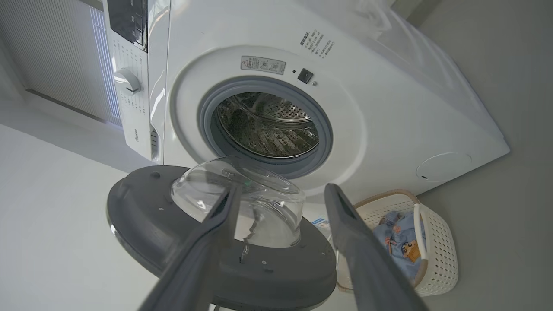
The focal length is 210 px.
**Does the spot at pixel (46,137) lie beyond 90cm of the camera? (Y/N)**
Y

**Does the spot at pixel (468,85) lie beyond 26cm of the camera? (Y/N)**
Y

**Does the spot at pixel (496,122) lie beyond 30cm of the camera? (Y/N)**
Y

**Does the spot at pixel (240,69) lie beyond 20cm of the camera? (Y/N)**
Y

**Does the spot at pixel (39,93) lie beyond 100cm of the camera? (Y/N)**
Y

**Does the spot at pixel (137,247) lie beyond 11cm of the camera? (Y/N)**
Y

